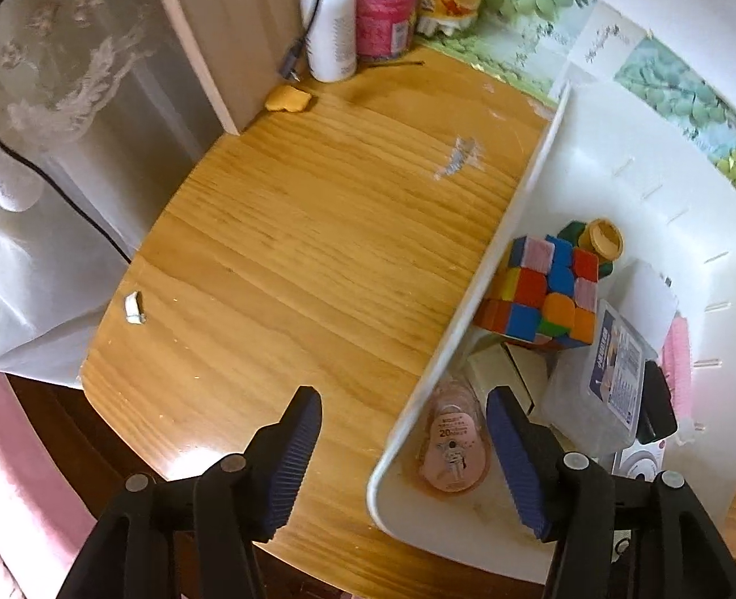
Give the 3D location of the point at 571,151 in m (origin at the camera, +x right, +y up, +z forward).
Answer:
(0.177, 0.133, 0.249)

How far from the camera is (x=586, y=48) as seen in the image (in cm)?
25.8

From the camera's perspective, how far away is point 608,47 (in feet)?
0.780

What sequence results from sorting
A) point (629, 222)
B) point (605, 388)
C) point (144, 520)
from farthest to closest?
point (629, 222) > point (605, 388) > point (144, 520)

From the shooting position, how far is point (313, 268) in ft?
0.766

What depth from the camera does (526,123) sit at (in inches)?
10.41

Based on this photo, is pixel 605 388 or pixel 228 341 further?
pixel 228 341

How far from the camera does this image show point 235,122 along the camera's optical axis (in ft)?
0.799

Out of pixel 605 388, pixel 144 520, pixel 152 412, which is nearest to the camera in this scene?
pixel 144 520

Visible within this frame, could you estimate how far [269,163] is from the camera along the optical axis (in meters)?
0.254

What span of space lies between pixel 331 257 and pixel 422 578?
23.3 cm

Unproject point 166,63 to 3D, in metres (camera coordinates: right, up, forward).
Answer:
(-0.162, 0.182, 0.191)

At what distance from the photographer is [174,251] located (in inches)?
9.40

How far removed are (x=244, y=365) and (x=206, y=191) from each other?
5.57 inches

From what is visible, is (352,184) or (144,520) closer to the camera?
(144,520)

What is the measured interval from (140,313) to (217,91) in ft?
0.560

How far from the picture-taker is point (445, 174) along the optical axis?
250 millimetres

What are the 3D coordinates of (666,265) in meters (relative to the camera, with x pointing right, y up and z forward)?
(0.267, 0.033, 0.228)

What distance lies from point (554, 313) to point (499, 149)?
0.526ft

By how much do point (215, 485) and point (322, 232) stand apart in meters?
0.195

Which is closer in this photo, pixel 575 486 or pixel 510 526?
pixel 575 486

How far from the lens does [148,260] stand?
0.777ft

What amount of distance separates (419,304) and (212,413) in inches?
6.23
